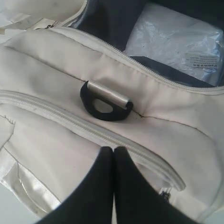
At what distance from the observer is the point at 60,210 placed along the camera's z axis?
0.219 feet

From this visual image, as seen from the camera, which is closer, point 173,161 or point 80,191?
point 80,191

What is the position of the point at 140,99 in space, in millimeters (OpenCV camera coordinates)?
(25, -11, 209)

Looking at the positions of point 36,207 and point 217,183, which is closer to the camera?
point 217,183

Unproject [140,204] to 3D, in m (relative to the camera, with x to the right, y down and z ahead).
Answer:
(0.008, 0.027, 0.070)

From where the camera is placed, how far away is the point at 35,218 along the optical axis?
31.6 cm

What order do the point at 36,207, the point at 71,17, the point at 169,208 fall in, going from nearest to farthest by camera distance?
the point at 169,208, the point at 36,207, the point at 71,17

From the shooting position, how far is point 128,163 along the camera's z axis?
0.098 metres

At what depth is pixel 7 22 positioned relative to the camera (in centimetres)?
44.0

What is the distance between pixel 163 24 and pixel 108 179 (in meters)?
0.413

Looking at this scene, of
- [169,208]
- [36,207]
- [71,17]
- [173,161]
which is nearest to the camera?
[169,208]

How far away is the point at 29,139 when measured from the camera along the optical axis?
29.4 centimetres

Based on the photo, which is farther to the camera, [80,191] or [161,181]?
[161,181]

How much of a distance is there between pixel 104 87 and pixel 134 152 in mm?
61

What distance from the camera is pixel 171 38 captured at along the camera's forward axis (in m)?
0.425

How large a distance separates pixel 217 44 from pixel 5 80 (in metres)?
0.352

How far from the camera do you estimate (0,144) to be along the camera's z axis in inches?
12.60

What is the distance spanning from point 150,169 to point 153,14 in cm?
35.6

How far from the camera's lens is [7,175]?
302mm

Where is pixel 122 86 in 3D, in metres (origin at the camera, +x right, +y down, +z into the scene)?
(0.009, -0.023, 0.206)

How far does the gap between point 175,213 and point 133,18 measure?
41.3 cm

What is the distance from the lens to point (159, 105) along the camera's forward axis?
209mm

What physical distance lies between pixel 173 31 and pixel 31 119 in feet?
1.112
